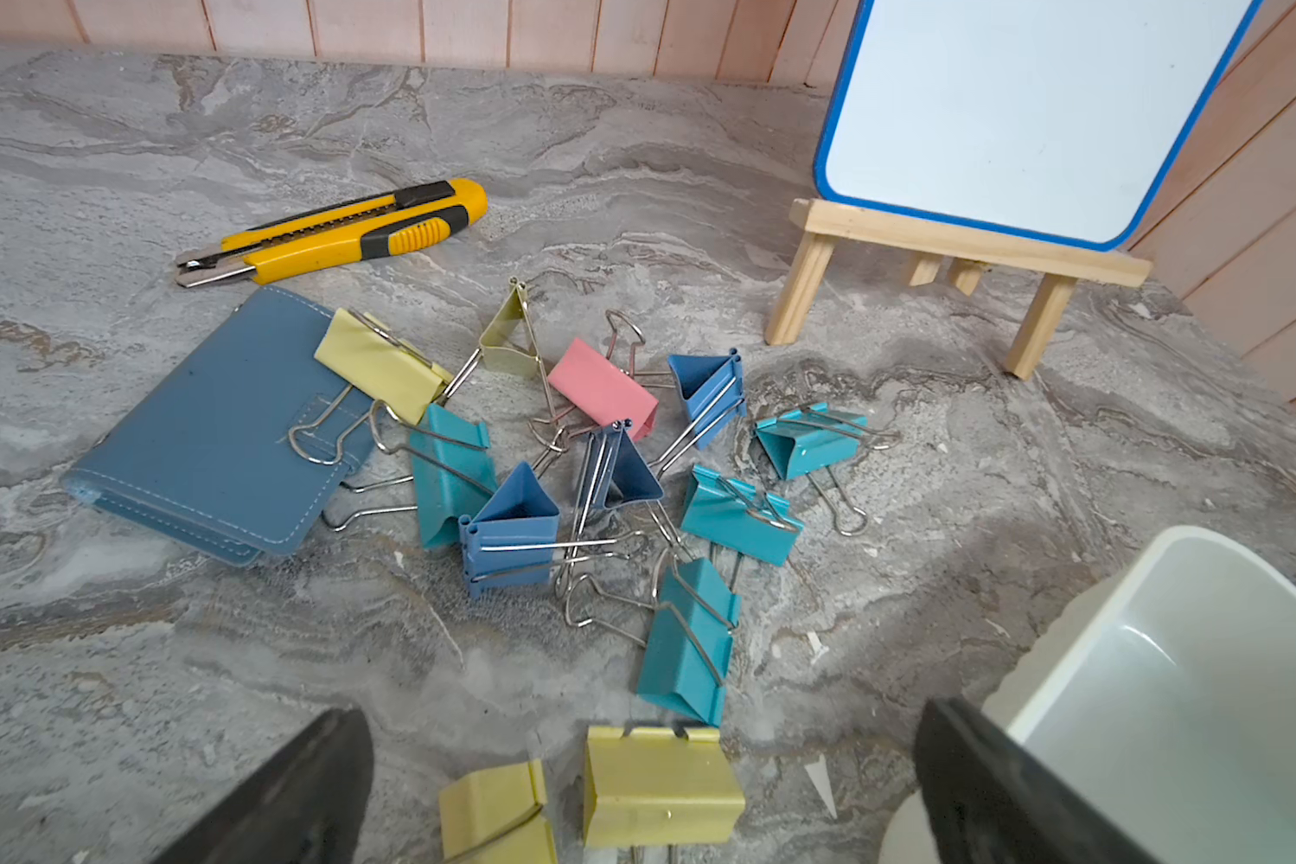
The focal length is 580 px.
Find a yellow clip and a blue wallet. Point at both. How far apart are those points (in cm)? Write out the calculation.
Yellow clip: at (661, 787), depth ≈ 19.2 cm
Blue wallet: at (194, 466), depth ≈ 20.8 cm
Gap in the image plane ≈ 19.3 cm
Depth gap = 20.8 − 19.2 = 1.6 cm
Total distance = √(gap in the image plane² + depth gap²) = √(19.3² + 1.6²) = 19.4 cm
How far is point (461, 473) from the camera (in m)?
0.231
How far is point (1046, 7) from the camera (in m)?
0.273
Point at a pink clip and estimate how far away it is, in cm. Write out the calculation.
Location: (592, 384)
Opposite edges: (561, 358), (651, 430)
Apparent span = √((651 − 561)² + (430 − 358)²) = 115 px
Real span ≈ 5.3 cm
Distance = focal length × real span ÷ apparent span = 580 × 5.3 ÷ 115 = 26.7 cm
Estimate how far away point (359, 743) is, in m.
0.092
